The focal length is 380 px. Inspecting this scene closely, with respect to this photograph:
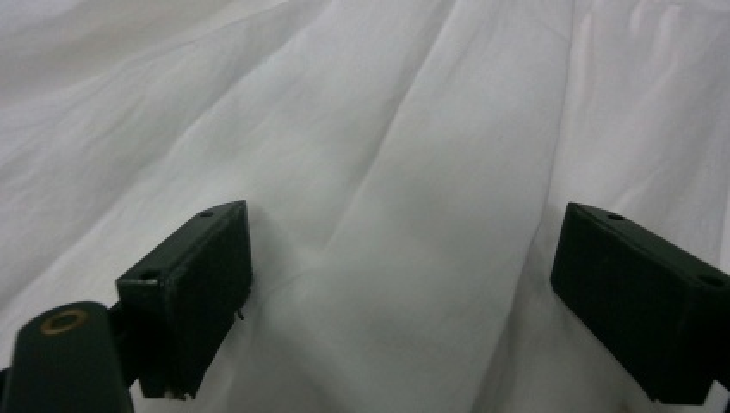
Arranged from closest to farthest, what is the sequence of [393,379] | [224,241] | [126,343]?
[126,343] → [224,241] → [393,379]

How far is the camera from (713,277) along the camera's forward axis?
65 millimetres

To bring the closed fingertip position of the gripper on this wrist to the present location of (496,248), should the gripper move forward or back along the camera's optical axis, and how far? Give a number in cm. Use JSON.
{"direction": "forward", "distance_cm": 2.9}

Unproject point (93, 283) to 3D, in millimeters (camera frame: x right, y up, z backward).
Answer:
(-99, -28, -136)

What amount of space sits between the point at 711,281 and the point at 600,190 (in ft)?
0.30

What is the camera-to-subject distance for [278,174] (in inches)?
5.99

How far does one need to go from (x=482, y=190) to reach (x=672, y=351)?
8.8 cm

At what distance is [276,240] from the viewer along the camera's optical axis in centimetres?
14.4

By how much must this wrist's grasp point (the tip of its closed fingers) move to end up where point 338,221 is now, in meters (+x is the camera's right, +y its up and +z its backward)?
(-0.019, 0.001, -0.033)

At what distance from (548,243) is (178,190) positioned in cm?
14.7

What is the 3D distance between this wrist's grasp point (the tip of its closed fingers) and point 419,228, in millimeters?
33

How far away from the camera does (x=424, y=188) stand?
148 millimetres

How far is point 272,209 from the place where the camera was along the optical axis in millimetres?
148

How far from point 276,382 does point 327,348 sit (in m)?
0.02

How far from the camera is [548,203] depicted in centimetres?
14.9

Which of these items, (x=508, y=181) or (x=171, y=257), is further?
(x=508, y=181)

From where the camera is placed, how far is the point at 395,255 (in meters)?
0.14

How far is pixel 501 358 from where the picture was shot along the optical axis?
130 mm

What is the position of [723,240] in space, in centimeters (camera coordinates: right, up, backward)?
(13.9, -1.3, -14.4)

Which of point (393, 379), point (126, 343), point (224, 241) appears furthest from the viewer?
point (393, 379)

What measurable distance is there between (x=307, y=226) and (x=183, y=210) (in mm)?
50

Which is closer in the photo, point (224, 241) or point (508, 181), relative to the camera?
point (224, 241)

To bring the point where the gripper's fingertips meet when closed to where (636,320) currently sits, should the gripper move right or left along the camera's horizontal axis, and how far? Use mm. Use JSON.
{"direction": "right", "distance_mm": 47}

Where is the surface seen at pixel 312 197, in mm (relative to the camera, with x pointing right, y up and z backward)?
(-21, 4, -149)

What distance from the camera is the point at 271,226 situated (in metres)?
0.15

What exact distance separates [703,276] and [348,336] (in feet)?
0.31

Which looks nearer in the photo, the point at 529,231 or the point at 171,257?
the point at 171,257
